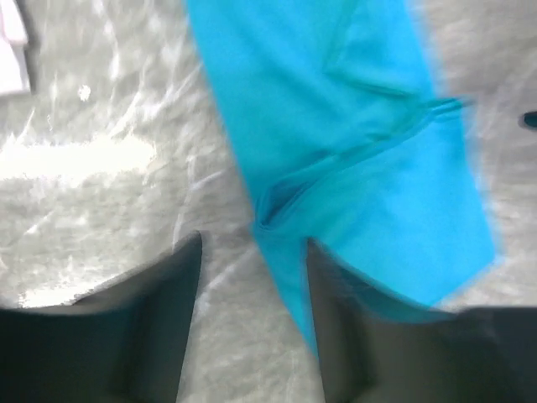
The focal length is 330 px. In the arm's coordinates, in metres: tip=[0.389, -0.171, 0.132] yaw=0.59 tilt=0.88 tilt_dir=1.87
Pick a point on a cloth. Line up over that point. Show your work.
Cloth: pixel (13, 37)
Going straight down, the gripper lands at: (212, 217)
Offset right in the picture ≈ -0.126 m
Offset up in the picture ≈ 0.117 m
Picture right, in the arm's axes = (cos(yaw), sin(yaw)) = (cos(0.59), sin(0.59)) = (0.831, 0.556)
Picture up, in the arm's axes = (-sin(yaw), cos(yaw)) = (-0.556, 0.831)
Move = offset right × picture right + offset up × picture up = -0.126 × (0.831, 0.556) + 0.117 × (-0.556, 0.831) = (-0.170, 0.027) m
Target = tip + move = (0.389, -0.171) + (-0.170, 0.027) = (0.219, -0.144) m
Distance to move = √((-0.170)² + 0.027²) = 0.172 m
Lined up to begin with (within 0.02 m)? 0.172 ≥ 0.02, so no
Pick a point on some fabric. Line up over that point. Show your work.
Fabric: pixel (346, 134)
Going straight down, the gripper lands at: (212, 217)
Offset right in the picture ≈ 0.108 m
Offset up in the picture ≈ 0.070 m
Picture right, in the arm's axes = (cos(yaw), sin(yaw)) = (cos(0.59), sin(0.59)) = (0.831, 0.556)
Picture up, in the arm's axes = (-sin(yaw), cos(yaw)) = (-0.556, 0.831)
Move = offset right × picture right + offset up × picture up = 0.108 × (0.831, 0.556) + 0.070 × (-0.556, 0.831) = (0.051, 0.118) m
Target = tip + move = (0.389, -0.171) + (0.051, 0.118) = (0.440, -0.053) m
Distance to move = √(0.051² + 0.118²) = 0.129 m
Lined up to begin with (within 0.02 m)? 0.129 ≥ 0.02, so no
